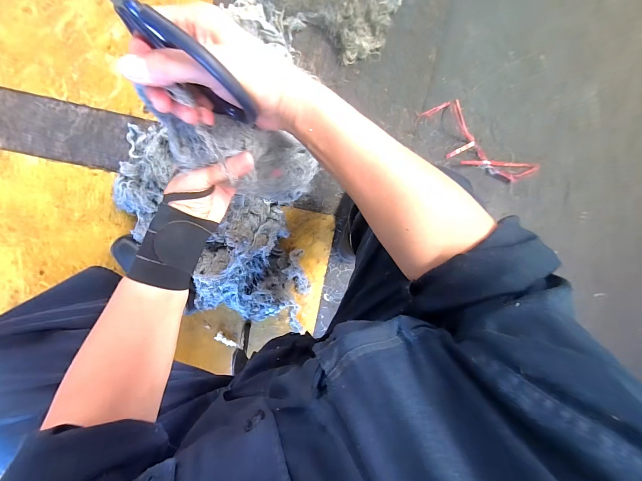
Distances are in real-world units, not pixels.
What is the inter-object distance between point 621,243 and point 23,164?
166.2cm

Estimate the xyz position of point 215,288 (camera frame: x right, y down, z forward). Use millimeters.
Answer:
(-249, 113, 677)

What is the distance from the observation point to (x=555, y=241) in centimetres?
82.4

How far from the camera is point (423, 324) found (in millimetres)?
253

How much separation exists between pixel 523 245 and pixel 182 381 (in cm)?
46.3

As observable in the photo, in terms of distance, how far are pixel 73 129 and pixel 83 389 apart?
755 millimetres

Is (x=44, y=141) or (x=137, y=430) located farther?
(x=44, y=141)

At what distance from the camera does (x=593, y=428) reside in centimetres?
14.4

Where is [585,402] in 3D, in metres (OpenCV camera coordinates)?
(0.139, 0.085, 0.151)

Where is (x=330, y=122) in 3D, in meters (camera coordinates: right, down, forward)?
(0.007, -0.094, 0.227)

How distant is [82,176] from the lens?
730mm

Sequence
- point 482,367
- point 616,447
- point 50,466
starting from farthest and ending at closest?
1. point 50,466
2. point 482,367
3. point 616,447

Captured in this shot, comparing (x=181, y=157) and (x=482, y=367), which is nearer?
(x=482, y=367)

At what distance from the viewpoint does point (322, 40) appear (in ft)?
2.387

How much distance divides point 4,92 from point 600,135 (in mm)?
1533

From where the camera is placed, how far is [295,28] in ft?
2.326

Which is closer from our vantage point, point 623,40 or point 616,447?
point 616,447

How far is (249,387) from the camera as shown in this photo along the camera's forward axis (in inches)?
14.12

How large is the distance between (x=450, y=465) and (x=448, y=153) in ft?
2.495

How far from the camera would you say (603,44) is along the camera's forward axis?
2.664 feet

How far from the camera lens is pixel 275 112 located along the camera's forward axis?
9.05 inches

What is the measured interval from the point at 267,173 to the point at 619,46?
3.708 ft

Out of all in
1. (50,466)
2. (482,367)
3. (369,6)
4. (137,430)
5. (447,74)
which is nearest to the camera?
(482,367)
